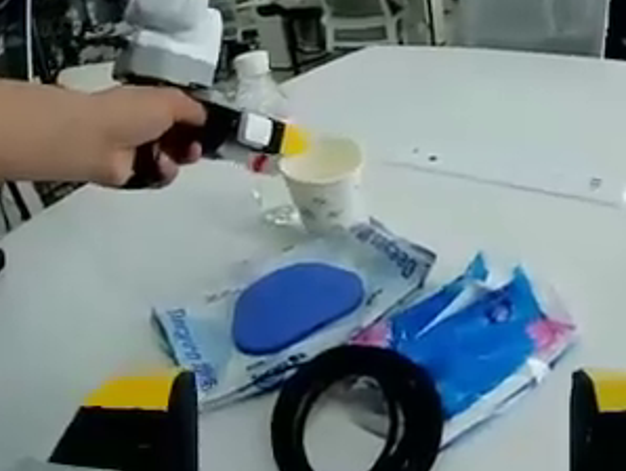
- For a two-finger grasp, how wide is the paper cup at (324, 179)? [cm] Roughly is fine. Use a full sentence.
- A gripper closing on the paper cup at (324, 179) needs an opening of about 7 centimeters.
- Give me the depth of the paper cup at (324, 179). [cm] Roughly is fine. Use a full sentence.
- From where the picture was taken, the paper cup at (324, 179) is about 39 centimeters away.
